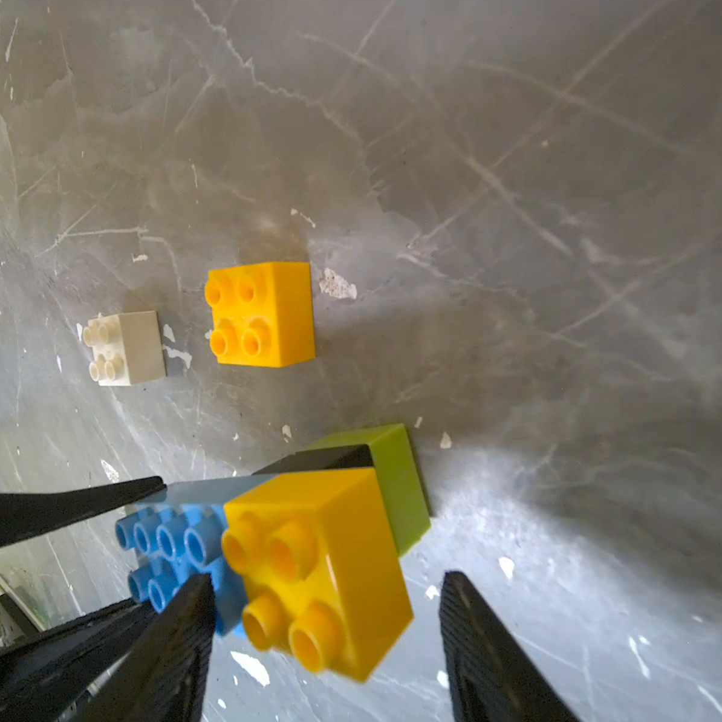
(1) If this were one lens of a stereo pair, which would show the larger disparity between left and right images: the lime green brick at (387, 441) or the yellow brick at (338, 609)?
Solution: The yellow brick.
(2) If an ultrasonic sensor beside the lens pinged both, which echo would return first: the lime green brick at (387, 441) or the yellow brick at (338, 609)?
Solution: The yellow brick.
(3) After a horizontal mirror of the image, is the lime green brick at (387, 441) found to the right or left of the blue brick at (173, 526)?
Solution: Left.
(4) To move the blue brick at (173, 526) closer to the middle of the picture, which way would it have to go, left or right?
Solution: Right.
